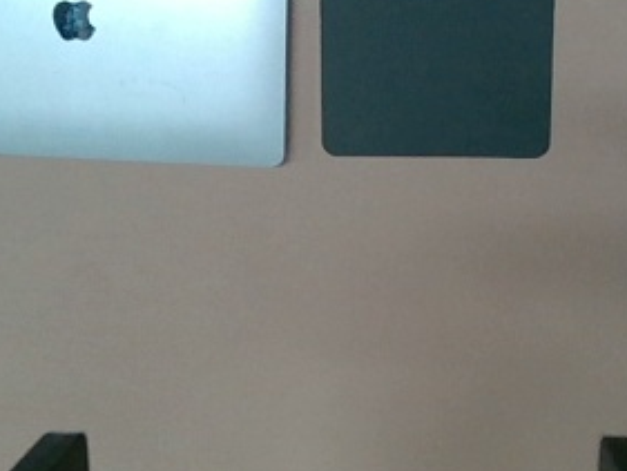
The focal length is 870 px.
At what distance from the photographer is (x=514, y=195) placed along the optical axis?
0.619m

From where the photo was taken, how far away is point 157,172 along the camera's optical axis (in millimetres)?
646

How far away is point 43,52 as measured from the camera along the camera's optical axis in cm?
62.3

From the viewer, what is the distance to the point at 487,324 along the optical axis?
2.131ft

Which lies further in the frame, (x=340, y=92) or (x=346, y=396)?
(x=346, y=396)

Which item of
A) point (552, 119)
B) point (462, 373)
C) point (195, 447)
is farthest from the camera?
point (195, 447)

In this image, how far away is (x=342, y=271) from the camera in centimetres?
65.1

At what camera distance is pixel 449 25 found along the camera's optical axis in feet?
1.936

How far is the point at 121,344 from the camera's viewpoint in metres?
0.688

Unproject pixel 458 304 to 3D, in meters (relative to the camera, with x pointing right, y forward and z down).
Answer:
(0.109, 0.648, 0.051)

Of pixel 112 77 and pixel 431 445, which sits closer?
pixel 112 77

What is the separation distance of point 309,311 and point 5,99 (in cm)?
26.9

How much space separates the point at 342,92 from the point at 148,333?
9.38 inches

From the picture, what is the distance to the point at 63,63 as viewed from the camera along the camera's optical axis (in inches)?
24.54

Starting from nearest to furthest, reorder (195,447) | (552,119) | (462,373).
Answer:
1. (552,119)
2. (462,373)
3. (195,447)

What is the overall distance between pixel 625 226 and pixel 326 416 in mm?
270

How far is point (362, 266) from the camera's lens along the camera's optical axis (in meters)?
0.648

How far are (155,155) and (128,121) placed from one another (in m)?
0.030

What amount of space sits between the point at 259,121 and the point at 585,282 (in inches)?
10.50

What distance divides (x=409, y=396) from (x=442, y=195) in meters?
0.161

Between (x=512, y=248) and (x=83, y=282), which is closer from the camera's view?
(x=512, y=248)

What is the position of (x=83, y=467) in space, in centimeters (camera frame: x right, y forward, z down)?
(-4.0, 16.3, 4.1)

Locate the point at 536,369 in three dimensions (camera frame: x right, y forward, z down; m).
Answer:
(0.170, 0.655, 0.101)
